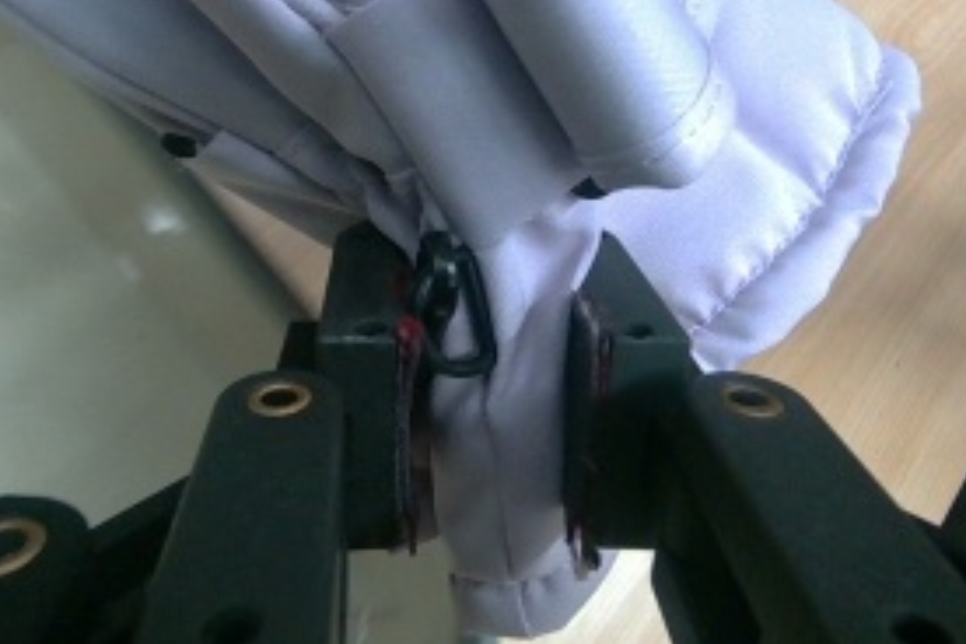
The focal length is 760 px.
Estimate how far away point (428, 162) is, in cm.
8.2
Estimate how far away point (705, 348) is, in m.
0.105
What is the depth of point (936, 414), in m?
0.309
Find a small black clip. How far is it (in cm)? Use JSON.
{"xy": [446, 274], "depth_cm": 8.5}
